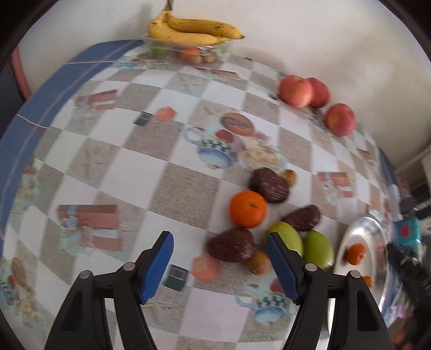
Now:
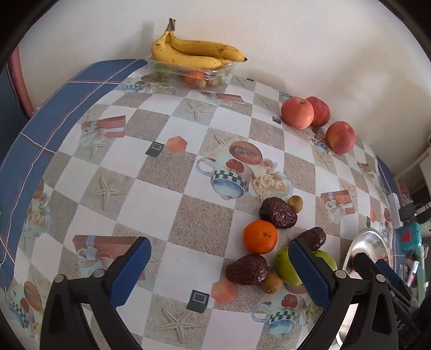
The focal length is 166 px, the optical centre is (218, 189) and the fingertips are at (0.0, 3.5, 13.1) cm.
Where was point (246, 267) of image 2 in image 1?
[229, 241]
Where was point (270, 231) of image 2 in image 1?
[258, 202]
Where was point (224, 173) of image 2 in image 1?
[213, 142]
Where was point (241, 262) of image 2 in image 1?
[224, 235]
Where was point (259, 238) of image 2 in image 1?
[245, 209]
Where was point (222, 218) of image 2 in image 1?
[206, 188]
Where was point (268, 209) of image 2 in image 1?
[256, 178]
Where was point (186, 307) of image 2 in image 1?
[163, 283]
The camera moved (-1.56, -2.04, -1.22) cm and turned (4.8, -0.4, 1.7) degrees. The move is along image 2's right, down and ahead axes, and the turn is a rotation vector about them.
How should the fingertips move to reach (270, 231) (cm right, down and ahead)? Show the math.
Match in image 1: (258, 202)
Lens distortion: too large to triangulate
Estimated depth: about 16.6 cm
Right of the camera: about 5.6 cm
Down from the camera: about 4.4 cm
From the fingertips = (right, down, depth) - fingertips = (5.6, 4.4, 16.6) - (0.0, 3.5, 13.1) = (5.6, 0.9, 3.5) cm
Would the fingertips close on that exact spot? no
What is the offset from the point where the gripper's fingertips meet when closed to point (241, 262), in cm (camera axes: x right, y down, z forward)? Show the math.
Match in image 1: (224, 235)
Lens distortion: too large to triangulate
Estimated depth: about 15.6 cm
Right of the camera: about 2.4 cm
Down from the camera: about 7.4 cm
From the fingertips = (right, down, depth) - fingertips = (2.4, 7.4, 15.6) - (0.0, 3.5, 13.1) = (2.4, 3.9, 2.5) cm
Would the fingertips close on that exact spot? no
